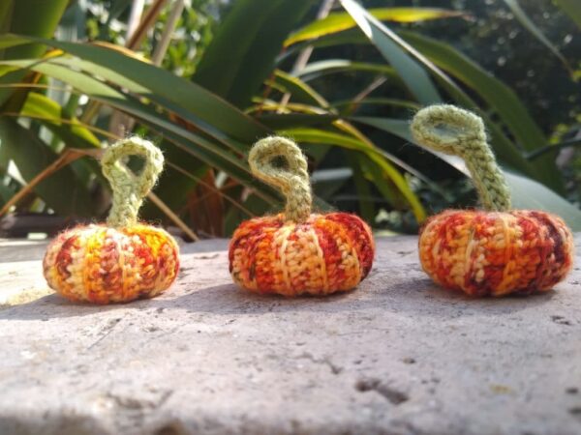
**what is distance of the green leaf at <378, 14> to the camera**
103.6 centimetres

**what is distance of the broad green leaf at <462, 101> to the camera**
80.9 centimetres

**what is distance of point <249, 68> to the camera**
89.4 centimetres

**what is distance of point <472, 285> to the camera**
59.2 centimetres

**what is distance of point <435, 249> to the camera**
61.0 centimetres

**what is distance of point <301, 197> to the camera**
61.8 centimetres

